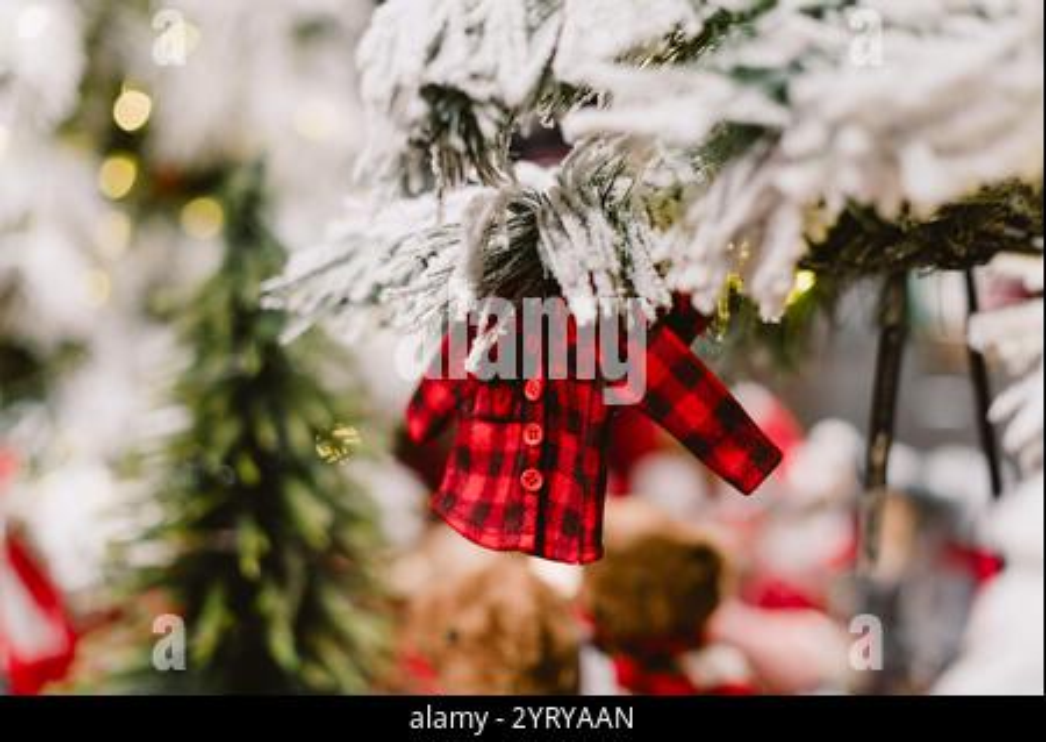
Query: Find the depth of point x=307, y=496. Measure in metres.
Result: Looks like 1.45 m.
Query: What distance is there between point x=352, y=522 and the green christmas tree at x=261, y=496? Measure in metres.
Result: About 0.09 m.
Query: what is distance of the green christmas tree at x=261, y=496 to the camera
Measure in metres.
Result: Roughly 1.46 m.
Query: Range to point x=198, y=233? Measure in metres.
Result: Estimated at 1.71 m.
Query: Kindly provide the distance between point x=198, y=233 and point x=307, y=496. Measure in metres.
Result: 0.40 m
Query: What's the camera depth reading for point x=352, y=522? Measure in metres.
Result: Looks like 1.50 m.
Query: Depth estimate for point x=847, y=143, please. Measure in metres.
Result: It's about 0.70 m away.
